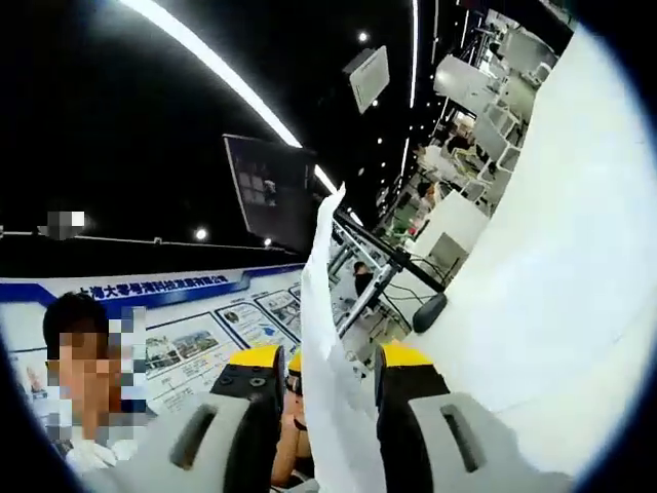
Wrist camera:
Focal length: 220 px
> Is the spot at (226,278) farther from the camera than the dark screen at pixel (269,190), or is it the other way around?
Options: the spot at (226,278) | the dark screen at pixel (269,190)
the spot at (226,278)
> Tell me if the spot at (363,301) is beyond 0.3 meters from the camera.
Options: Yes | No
Yes
